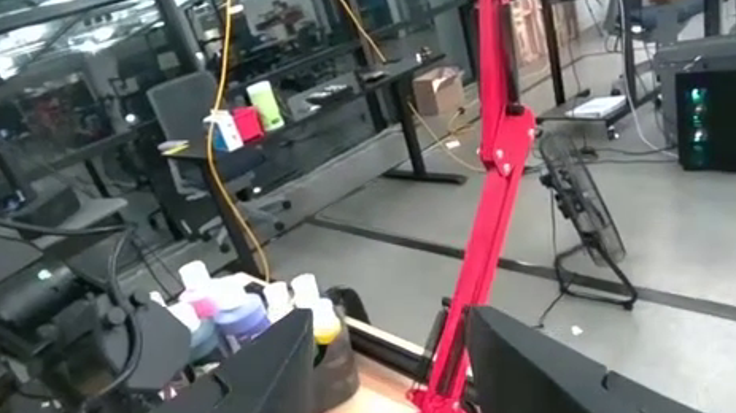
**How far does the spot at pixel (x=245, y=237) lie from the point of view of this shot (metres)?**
about 2.58 meters

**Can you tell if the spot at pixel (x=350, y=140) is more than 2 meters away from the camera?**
yes

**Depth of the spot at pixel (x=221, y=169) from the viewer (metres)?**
about 2.54 meters

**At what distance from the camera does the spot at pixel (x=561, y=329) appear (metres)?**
about 1.79 meters

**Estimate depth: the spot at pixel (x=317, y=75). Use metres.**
about 4.13 meters

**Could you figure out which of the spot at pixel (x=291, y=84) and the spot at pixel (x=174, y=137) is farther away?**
the spot at pixel (x=291, y=84)

